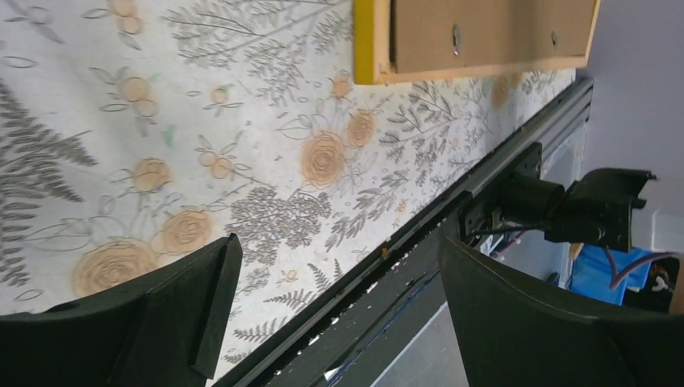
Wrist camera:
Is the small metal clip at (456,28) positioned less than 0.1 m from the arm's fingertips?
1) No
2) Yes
1) No
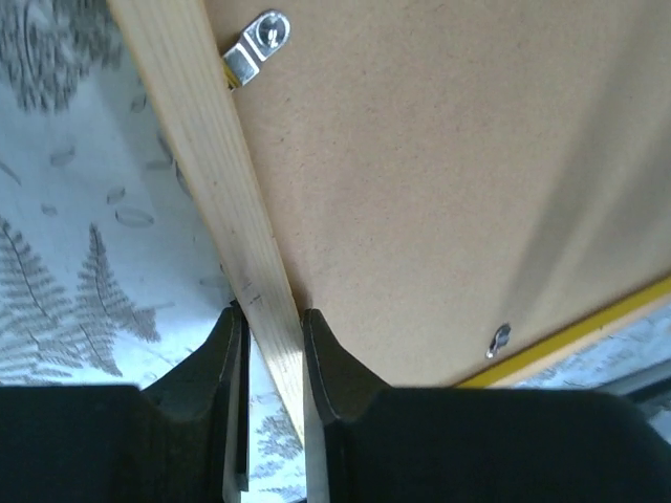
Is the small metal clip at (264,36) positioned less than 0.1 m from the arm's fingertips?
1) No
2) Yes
2) Yes
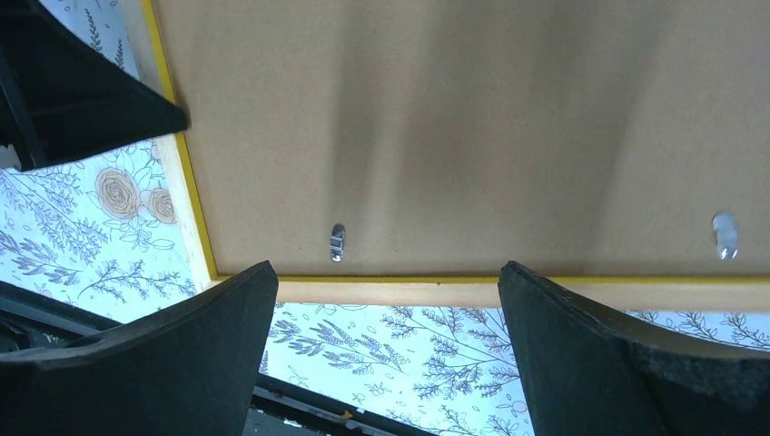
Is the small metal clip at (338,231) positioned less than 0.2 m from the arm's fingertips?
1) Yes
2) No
1) Yes
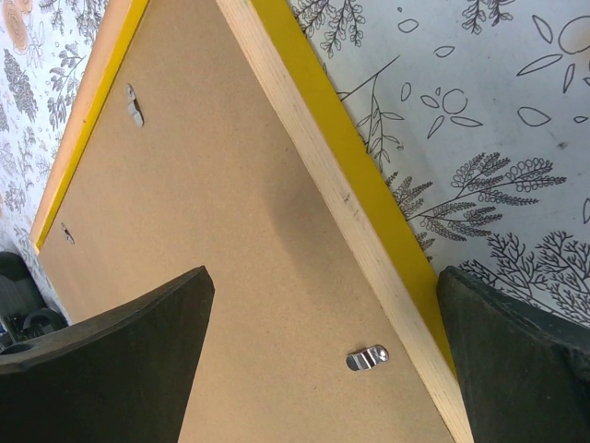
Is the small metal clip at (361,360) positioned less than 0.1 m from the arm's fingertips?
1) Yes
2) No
1) Yes
